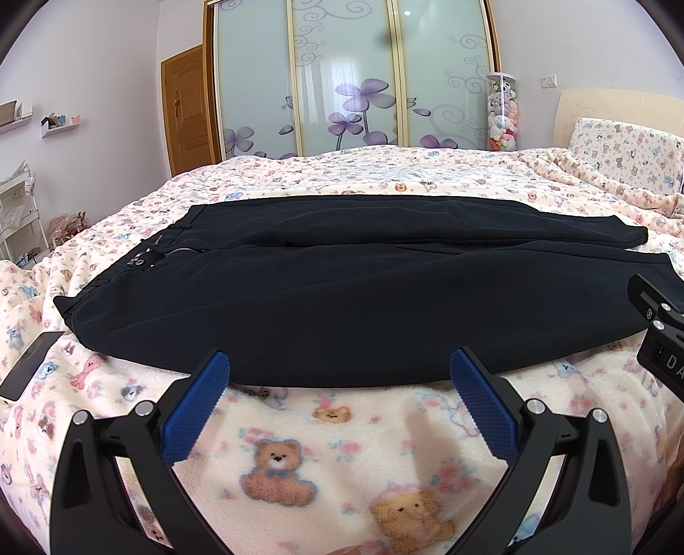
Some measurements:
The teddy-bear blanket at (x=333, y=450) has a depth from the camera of 11.1cm.
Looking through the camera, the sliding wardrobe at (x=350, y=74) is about 170.9cm away.
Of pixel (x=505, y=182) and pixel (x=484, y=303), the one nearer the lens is pixel (x=484, y=303).
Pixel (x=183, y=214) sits 51.8cm from the camera.
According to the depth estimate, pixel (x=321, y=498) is 8.6cm from the camera.
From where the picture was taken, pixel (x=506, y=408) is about 6.4cm away.
